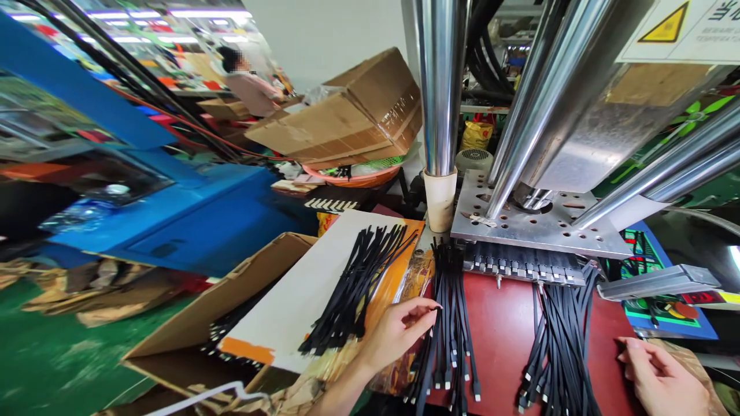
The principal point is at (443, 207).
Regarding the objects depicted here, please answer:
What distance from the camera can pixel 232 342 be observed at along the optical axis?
30.5 centimetres

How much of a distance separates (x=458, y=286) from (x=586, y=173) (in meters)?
0.350

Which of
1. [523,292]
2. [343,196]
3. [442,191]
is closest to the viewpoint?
[442,191]

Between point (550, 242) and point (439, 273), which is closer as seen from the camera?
point (550, 242)

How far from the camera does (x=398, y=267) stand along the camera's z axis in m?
0.405

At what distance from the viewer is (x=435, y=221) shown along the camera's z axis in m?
0.438

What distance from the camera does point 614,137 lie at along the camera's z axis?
0.564 ft

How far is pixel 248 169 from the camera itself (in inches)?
27.28

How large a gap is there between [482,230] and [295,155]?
63.4cm

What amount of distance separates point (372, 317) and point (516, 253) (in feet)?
1.017

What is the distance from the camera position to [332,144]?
1.531ft

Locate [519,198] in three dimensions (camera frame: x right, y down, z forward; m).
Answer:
(0.141, -0.022, 0.336)

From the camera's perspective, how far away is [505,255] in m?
0.341

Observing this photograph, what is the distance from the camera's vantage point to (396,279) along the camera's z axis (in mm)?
387

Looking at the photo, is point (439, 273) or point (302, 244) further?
point (302, 244)

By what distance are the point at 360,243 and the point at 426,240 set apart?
164 millimetres

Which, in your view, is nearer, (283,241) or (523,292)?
(523,292)

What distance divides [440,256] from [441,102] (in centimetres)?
39.2

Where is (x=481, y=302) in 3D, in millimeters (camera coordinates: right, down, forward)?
(78, 255, 366)

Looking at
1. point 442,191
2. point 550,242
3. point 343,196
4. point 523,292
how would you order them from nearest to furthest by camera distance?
point 550,242
point 442,191
point 523,292
point 343,196

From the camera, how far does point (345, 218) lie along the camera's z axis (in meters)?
0.525

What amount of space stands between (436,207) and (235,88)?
236.7 cm

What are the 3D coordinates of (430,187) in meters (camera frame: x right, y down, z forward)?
(-0.024, -0.049, 0.335)
